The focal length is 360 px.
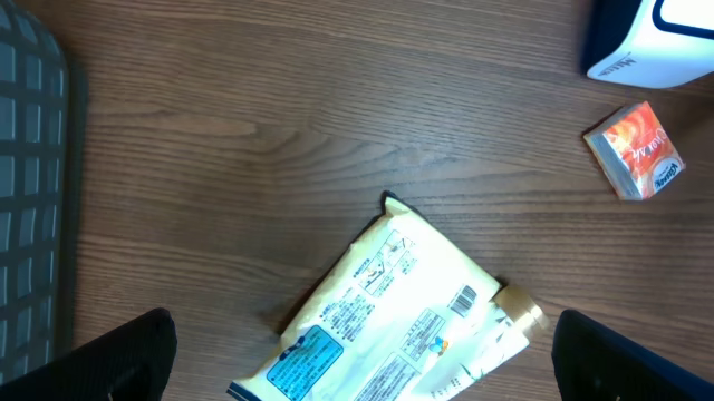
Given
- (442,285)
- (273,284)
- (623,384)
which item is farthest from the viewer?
(273,284)

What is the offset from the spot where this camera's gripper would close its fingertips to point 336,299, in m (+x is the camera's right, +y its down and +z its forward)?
(-0.018, 0.052, 0.222)

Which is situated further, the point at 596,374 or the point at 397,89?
the point at 397,89

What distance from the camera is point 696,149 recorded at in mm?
351

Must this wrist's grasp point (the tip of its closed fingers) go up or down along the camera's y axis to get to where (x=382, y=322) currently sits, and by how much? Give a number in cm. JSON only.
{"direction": "down", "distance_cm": 7.1}

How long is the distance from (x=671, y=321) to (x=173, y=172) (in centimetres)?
50.7

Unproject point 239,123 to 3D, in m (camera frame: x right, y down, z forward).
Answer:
(-0.108, -0.071, 0.328)

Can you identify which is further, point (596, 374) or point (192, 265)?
point (192, 265)

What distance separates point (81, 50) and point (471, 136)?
0.358 meters

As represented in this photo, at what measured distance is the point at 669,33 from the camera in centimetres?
27.6

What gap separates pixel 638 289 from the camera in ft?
1.175

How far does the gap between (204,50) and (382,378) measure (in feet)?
1.061

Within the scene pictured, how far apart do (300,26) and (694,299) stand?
1.538ft

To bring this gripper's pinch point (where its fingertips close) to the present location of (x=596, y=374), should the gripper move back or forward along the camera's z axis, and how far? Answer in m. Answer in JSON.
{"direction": "back", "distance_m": 0.018}

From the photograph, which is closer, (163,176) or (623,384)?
(623,384)

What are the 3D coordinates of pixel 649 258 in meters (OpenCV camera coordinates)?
(0.290, 0.057, 0.357)

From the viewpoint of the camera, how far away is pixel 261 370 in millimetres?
290

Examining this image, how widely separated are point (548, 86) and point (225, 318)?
0.374 metres

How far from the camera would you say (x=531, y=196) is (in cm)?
34.6

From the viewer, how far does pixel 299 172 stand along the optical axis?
33.3 cm

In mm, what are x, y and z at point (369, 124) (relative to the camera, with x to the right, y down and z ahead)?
(11, -71, 334)

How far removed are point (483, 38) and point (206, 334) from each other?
37.9cm

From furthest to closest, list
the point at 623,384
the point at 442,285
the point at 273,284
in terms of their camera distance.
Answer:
the point at 273,284 > the point at 442,285 > the point at 623,384

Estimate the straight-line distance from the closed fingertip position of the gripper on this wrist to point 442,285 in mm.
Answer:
234

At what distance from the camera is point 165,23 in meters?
0.318

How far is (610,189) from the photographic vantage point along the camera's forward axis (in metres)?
0.350

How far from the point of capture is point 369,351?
0.303 meters
